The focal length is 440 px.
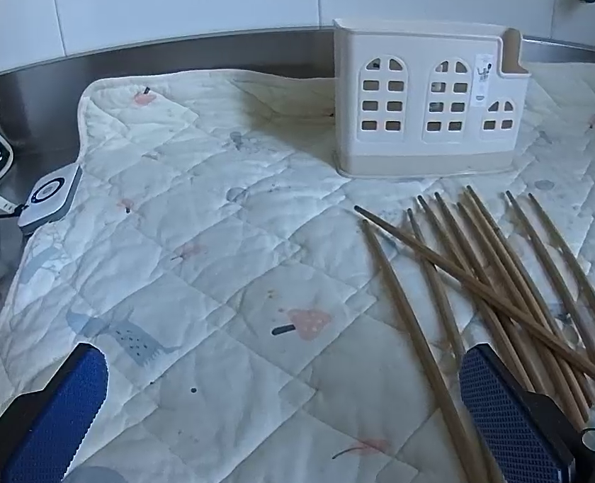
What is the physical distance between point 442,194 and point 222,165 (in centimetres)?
21.9

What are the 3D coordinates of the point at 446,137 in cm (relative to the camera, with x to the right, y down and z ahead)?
(14.2, -9.8, 38.8)

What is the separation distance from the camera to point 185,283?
0.303 metres

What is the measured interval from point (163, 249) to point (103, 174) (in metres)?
0.164

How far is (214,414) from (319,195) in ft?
0.736

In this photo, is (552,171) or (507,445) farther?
(552,171)

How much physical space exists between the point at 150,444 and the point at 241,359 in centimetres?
7.5

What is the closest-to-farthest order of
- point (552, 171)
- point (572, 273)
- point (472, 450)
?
point (472, 450) < point (572, 273) < point (552, 171)

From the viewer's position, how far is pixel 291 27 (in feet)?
1.579

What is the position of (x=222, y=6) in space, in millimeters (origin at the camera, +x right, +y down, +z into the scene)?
(-87, -278, 459)

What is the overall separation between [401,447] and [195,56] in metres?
0.457

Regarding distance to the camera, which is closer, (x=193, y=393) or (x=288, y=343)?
(x=193, y=393)

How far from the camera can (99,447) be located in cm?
20.1

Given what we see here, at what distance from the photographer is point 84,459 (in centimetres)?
19.3

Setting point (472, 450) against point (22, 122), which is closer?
point (472, 450)

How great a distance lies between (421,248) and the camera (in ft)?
1.048

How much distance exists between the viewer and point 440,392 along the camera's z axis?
227 millimetres

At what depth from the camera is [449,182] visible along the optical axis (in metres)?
0.399

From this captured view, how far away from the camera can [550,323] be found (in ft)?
0.839

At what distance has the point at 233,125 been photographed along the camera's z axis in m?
0.500

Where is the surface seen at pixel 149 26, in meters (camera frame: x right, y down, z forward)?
(-0.179, -0.262, 0.465)

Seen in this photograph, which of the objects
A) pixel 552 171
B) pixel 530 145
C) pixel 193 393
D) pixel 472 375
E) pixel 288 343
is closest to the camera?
pixel 472 375

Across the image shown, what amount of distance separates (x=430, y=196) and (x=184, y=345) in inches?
9.77
